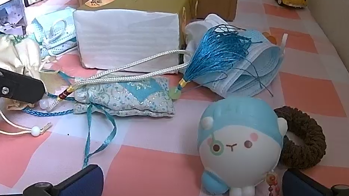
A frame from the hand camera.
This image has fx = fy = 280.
| estimated depth of the brocade sachet at pixel (124, 99) | 186 mm |
| the brown scrunchie at pixel (308, 142) or the blue-and-white plush toy at pixel (239, 143) in front | The blue-and-white plush toy |
| range to the blue tassel at pixel (222, 50) | 204 mm |
| est. distance the blue-and-white plush toy at pixel (239, 143) to the brocade sachet at pixel (124, 99) | 92 mm |
| the blue-and-white plush toy at pixel (239, 143) width, estimated | 43 mm |
